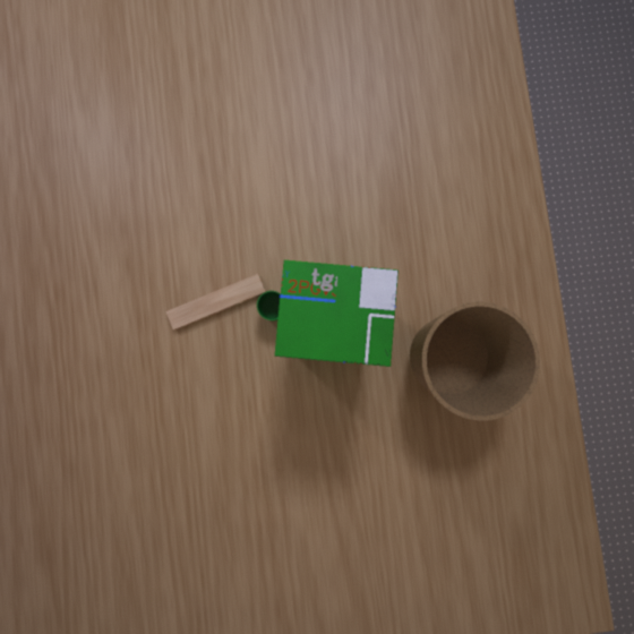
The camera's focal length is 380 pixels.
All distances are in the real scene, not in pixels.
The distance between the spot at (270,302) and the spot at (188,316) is 91 millimetres.
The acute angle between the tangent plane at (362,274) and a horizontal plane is 0°.
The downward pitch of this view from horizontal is 87°.
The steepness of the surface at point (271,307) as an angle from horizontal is 0°.
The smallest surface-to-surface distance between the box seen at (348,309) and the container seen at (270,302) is 6 millimetres.
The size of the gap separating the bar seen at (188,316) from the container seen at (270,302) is 5 millimetres.
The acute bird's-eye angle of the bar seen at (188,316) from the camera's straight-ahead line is 66°.
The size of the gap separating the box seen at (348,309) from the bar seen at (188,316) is 33 millimetres.
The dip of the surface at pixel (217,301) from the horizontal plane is 0°.
